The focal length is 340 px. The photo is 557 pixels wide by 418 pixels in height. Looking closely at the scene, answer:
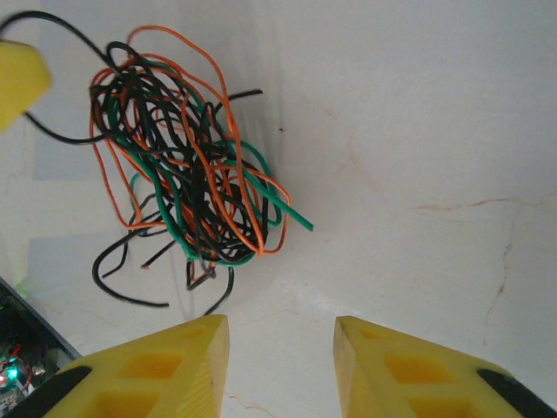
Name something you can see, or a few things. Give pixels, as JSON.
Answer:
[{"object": "cables", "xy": [187, 165]}]

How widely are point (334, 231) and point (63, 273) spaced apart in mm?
305

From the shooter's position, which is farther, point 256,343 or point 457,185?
point 256,343

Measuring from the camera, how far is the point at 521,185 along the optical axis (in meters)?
0.126

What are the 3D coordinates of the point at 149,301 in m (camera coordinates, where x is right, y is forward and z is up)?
(-0.098, 0.261, -0.071)

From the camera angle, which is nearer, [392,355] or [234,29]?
[392,355]

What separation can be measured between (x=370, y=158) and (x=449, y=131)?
0.034 metres

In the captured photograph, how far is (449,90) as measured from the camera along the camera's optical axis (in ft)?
0.452

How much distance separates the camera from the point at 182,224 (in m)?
0.165

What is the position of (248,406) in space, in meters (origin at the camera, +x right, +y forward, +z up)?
(-0.017, 0.209, -0.121)

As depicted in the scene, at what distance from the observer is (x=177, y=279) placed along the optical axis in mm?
241

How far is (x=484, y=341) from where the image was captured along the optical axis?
0.443 ft

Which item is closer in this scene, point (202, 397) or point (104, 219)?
point (202, 397)

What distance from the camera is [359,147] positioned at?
0.161m

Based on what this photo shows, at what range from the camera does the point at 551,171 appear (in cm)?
12.1

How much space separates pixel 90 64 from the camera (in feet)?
0.960

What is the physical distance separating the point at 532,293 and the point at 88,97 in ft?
1.106

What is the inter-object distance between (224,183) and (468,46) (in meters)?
0.119
